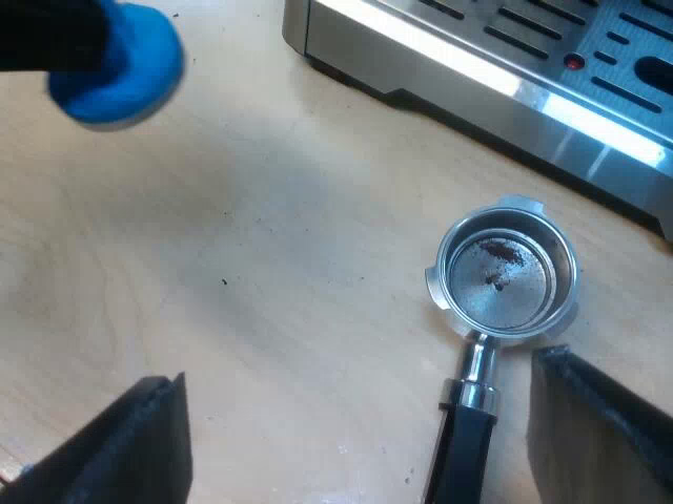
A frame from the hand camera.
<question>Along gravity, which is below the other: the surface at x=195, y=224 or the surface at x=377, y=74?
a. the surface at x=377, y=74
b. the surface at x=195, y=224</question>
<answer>b</answer>
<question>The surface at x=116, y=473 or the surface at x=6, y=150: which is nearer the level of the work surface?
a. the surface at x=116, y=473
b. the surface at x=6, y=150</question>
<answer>b</answer>
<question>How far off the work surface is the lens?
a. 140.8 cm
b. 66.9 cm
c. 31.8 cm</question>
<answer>c</answer>
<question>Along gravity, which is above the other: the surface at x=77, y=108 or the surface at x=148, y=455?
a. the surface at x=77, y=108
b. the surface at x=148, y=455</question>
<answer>b</answer>
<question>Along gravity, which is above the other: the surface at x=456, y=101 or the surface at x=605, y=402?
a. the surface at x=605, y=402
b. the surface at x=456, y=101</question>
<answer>a</answer>
